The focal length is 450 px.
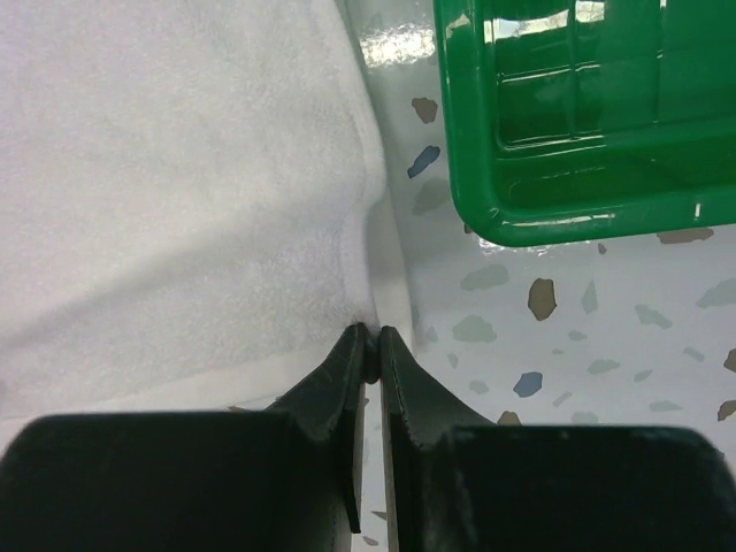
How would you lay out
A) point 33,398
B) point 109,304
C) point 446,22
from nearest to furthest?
point 446,22
point 109,304
point 33,398

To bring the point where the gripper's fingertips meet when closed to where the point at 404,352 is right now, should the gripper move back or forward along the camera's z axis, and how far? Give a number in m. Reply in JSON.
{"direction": "back", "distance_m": 0.032}

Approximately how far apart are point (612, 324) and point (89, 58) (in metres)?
0.248

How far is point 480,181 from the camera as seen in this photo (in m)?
0.124

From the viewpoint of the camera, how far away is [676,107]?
0.163m

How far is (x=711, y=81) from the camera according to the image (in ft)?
0.522

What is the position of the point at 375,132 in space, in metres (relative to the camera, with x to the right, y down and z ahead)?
(-0.001, -0.058, 0.176)

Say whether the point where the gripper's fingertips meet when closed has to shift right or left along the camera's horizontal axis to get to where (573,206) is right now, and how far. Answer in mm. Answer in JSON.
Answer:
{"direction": "right", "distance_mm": 55}

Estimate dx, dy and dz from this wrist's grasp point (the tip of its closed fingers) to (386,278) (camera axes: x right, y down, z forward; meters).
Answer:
(0.006, -0.020, 0.052)

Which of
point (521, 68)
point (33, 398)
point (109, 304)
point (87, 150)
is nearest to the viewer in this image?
point (521, 68)

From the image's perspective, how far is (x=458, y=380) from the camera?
8.75 inches

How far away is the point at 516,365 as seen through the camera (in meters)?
0.215

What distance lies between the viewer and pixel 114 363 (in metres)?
0.230

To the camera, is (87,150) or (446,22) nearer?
(446,22)

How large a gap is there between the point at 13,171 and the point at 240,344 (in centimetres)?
12.5

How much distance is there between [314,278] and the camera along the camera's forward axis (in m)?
0.200

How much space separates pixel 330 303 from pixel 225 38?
11.3 centimetres

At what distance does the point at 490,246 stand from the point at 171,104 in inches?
5.68

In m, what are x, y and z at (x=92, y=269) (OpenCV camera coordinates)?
(-0.134, -0.006, 0.211)

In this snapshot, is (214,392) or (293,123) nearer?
(293,123)

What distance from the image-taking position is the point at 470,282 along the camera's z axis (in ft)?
0.661

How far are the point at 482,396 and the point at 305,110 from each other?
155 mm

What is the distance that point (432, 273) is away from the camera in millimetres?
202

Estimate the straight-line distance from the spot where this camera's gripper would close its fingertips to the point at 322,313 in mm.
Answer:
61

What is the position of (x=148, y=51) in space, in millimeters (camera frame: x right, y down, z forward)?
(-90, -92, 176)

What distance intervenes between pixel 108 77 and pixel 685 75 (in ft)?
0.725

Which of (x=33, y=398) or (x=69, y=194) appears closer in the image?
(x=69, y=194)
